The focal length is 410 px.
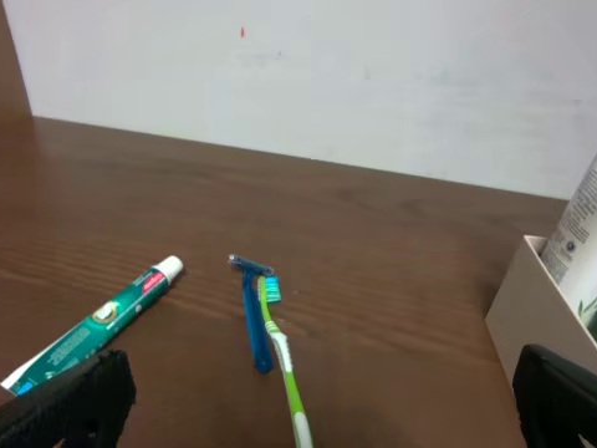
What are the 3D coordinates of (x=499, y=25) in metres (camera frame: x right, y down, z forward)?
(0.246, -0.243, 0.481)

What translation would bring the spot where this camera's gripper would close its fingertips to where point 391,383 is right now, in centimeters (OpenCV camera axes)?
(6.5, 8.2, 19.5)

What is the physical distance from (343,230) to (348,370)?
0.625ft

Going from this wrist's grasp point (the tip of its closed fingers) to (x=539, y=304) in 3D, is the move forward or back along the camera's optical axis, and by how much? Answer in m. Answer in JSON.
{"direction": "forward", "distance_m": 0.169}

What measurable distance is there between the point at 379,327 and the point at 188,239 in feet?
0.697

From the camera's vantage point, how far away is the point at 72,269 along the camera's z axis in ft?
1.208

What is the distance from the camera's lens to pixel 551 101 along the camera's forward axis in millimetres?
514

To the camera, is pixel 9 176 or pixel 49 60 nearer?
pixel 9 176

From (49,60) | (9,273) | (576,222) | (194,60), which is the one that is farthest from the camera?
(49,60)

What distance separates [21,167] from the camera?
0.527 m

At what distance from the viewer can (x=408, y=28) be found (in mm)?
502

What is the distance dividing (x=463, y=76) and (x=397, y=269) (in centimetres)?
28.8

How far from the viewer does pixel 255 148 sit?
632 mm

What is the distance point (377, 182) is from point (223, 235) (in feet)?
0.822

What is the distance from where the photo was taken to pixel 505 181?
58.3cm

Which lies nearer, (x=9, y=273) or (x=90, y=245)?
(x=9, y=273)

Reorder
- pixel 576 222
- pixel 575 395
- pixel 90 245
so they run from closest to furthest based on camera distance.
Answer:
pixel 575 395, pixel 576 222, pixel 90 245

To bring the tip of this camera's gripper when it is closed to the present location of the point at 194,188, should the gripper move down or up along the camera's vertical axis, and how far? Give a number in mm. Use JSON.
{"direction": "up", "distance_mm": 79}

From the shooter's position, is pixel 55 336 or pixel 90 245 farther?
pixel 90 245

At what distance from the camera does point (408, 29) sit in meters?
0.503

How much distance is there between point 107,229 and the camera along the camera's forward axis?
16.73 inches

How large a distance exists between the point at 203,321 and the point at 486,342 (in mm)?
234

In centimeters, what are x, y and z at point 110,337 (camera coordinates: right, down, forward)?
(-13.7, 8.3, 29.8)

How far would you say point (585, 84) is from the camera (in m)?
0.496

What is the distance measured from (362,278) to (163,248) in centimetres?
19.8

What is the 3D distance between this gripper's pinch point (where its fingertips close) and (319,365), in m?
0.217

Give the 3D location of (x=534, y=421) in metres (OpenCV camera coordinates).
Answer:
(0.051, 0.043, 0.085)
